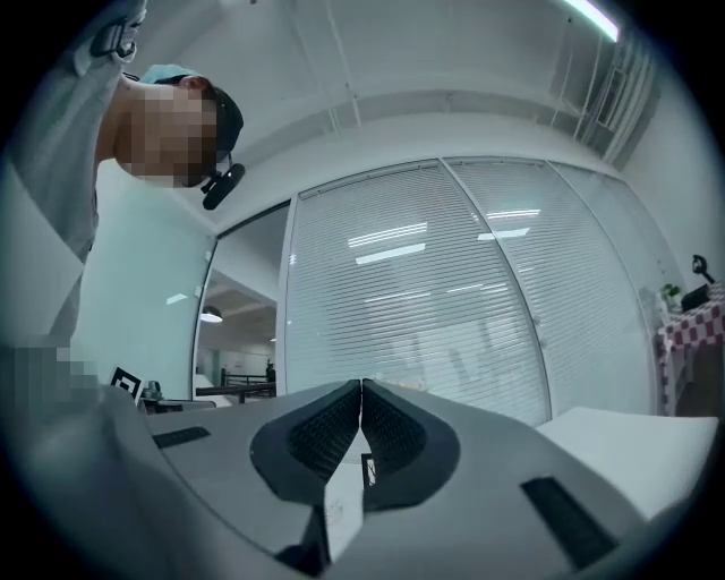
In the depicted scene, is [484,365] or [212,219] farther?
[212,219]

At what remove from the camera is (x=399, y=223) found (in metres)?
0.861

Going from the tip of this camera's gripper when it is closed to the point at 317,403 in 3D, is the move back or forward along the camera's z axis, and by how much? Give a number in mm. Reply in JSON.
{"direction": "back", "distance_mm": 32}

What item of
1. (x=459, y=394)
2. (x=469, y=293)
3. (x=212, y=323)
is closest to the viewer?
(x=459, y=394)

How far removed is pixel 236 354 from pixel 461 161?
14.510ft

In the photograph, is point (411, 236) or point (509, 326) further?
point (411, 236)

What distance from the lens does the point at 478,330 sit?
0.591 m

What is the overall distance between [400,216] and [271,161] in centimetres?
189.4

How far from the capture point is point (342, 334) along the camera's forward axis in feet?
2.362

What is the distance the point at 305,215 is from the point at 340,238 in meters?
0.380

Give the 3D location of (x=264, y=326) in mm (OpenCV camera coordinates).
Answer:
(-2023, 645, 3229)

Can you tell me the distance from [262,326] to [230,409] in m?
3.792

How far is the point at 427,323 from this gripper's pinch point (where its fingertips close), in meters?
0.614

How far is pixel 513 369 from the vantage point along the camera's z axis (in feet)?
1.639

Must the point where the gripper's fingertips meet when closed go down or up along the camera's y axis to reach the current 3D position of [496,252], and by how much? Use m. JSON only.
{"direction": "up", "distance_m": 0.259}

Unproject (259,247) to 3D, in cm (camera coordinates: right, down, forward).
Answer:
(-106.5, -50.2, 159.1)

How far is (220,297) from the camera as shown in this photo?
2959mm

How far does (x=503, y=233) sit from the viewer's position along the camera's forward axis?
2.262 ft

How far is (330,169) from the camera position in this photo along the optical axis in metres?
1.182

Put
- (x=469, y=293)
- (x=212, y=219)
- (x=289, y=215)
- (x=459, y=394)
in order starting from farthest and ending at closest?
1. (x=212, y=219)
2. (x=289, y=215)
3. (x=469, y=293)
4. (x=459, y=394)

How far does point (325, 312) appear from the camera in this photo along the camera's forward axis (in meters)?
0.775

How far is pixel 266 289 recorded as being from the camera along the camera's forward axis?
84.84 inches

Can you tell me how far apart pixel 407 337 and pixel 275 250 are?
5.552ft

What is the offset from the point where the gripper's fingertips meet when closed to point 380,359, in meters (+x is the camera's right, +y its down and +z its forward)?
(0.077, 0.200, 0.543)

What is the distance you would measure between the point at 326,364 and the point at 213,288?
358.9 centimetres

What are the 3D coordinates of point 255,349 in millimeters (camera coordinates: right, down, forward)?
(-2156, 1086, 3042)

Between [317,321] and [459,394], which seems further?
[317,321]
